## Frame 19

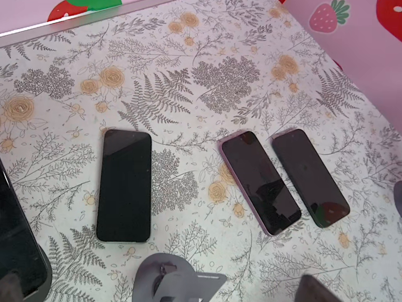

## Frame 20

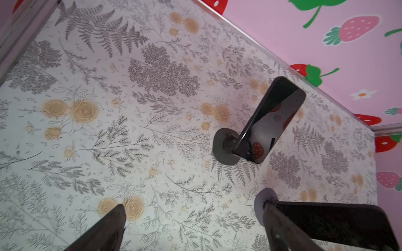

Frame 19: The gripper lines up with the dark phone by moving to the left.
